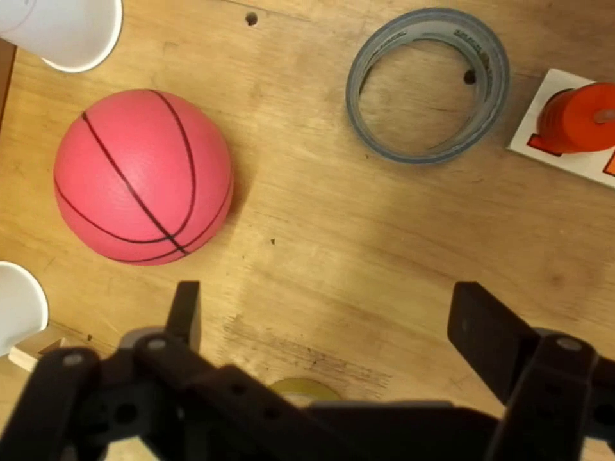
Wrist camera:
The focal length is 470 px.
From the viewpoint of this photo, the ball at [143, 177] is 27 centimetres away.
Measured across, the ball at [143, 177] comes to 11 centimetres.
